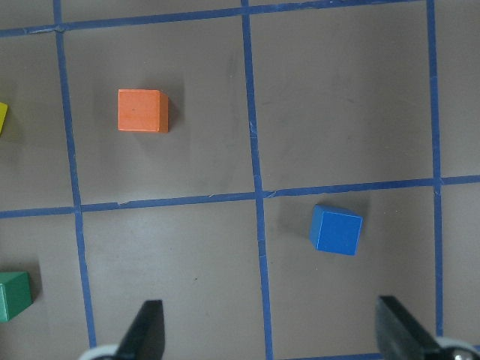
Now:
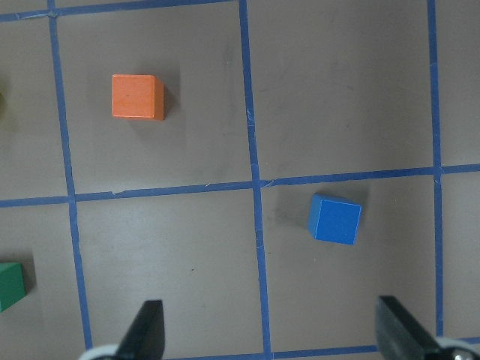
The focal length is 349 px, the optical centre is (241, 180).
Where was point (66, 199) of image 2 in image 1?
[72, 209]
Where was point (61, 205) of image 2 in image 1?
[68, 216]
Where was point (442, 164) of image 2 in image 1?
[442, 175]
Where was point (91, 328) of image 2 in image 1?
[96, 335]
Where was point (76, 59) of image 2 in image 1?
[82, 73]
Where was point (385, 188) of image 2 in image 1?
[385, 199]
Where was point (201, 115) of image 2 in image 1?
[205, 127]
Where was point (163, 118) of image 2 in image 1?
[168, 130]
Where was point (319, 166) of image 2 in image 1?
[320, 177]
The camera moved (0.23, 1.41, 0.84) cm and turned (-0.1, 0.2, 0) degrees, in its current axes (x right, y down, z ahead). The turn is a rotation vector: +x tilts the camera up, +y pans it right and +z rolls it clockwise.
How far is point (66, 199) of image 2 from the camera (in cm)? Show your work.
Same point in image 1: (72, 209)
Lens distortion: small
With the camera's turn undone = (72, 209) rotated by (0.1, -0.2, 0) degrees = (71, 208)
Disparity in y = 208 - 199 = 9 px, too small to triangulate
Depth ≈ 46.3 cm
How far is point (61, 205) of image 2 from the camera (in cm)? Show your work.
Same point in image 1: (68, 216)
Lens distortion: small
With the camera's turn undone = (68, 216) rotated by (0.1, -0.2, 0) degrees = (67, 215)
Disparity in y = 215 - 205 = 10 px
Pixels from centre = 215 - 180 = 35 px
Depth = (focal length × move down - pixels from centre × move ahead) / disparity = (349 × 1.41 - 35 × 0.84) / 10 = (492.09 - 29.4) / 10 = 462.69 / 10 = 46.3 cm
